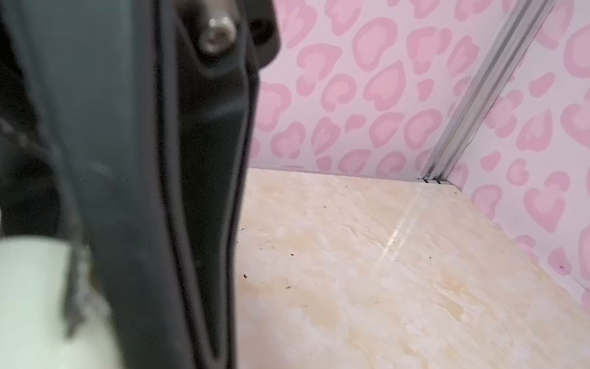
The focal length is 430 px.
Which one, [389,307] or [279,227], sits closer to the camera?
[389,307]

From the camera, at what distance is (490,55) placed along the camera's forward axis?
2.672 feet

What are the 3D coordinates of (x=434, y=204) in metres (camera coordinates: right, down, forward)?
(0.213, 0.036, 0.744)

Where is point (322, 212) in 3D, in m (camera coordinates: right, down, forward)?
(0.033, 0.039, 0.608)

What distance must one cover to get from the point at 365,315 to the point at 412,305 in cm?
7.1

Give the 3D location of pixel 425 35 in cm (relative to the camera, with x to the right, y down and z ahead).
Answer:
(19.1, -20.7, 75.9)

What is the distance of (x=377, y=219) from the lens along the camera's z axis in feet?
2.118

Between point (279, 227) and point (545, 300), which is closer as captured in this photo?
point (279, 227)

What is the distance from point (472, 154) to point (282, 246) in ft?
1.587

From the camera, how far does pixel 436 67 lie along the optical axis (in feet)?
2.616

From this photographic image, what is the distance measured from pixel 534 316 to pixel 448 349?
17.1cm

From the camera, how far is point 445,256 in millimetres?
623

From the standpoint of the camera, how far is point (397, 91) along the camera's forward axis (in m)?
0.792

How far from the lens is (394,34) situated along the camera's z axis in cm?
73.7

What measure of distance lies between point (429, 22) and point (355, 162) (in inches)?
9.02

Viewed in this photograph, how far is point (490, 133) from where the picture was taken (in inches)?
32.91

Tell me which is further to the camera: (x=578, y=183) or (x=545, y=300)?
(x=578, y=183)

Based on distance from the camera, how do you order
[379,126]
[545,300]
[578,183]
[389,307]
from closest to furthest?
[389,307], [545,300], [578,183], [379,126]

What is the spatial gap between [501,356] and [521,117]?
42.6 centimetres

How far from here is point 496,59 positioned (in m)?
0.810

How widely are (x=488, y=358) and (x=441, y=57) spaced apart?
1.560 ft

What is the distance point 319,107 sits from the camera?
29.57 inches

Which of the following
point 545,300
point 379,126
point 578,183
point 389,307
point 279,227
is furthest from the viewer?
point 379,126
